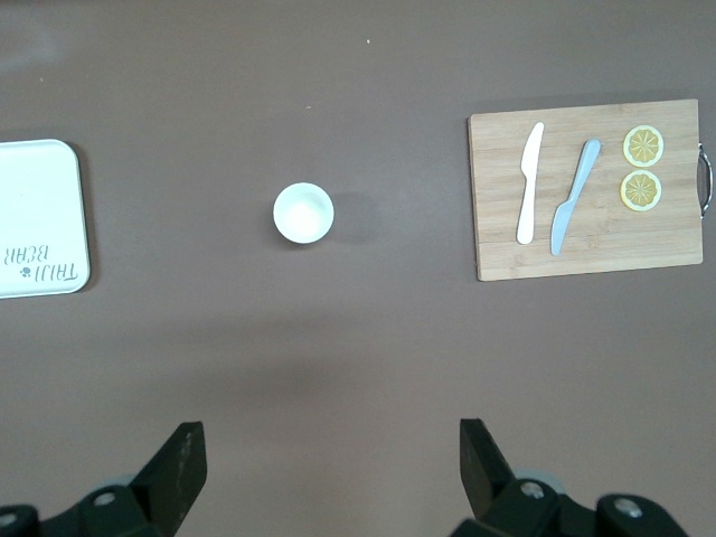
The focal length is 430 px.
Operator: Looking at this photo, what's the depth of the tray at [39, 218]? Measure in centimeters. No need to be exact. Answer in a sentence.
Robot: The estimated depth of the tray at [39, 218] from the camera is 62 cm.
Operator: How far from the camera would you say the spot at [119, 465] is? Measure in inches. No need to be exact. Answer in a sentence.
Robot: The range from the camera to the spot at [119, 465] is 25 in.
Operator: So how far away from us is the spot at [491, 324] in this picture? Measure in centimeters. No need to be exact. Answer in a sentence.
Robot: The spot at [491, 324] appears at a camera distance of 64 cm.
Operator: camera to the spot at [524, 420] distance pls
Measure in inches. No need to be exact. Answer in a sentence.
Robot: From the lens, the spot at [524, 420] is about 25 in away.
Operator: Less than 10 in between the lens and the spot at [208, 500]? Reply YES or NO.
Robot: NO
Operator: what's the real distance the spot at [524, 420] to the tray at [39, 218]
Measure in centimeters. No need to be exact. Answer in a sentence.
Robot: The straight-line distance between the spot at [524, 420] and the tray at [39, 218] is 77 cm.
